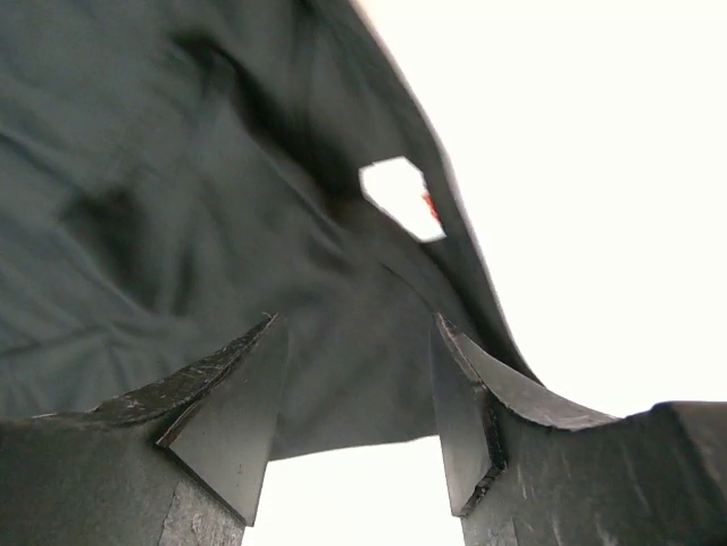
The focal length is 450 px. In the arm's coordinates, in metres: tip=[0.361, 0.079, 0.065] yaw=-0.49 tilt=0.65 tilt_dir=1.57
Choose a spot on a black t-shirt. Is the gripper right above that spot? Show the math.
Black t-shirt: at (170, 205)
Spot straight below the gripper: (403, 277)
Offset right in the picture ~ -0.124 m
Offset up in the picture ~ 0.026 m
Picture right, in the arm's axes = (cos(yaw), sin(yaw)) = (cos(-0.49), sin(-0.49)) = (0.882, -0.471)
Picture up, in the arm's axes = (-sin(yaw), cos(yaw)) = (0.471, 0.882)
Move = offset right * picture right + offset up * picture up = -0.124 * (0.882, -0.471) + 0.026 * (0.471, 0.882) = (-0.097, 0.081) m
Target = tip + move = (0.361, 0.079) + (-0.097, 0.081) = (0.264, 0.160) m
Length of the move = sqrt((-0.097)**2 + 0.081**2) = 0.126 m
Lined up (within 0.02 m)? 0.126 >= 0.02, so no
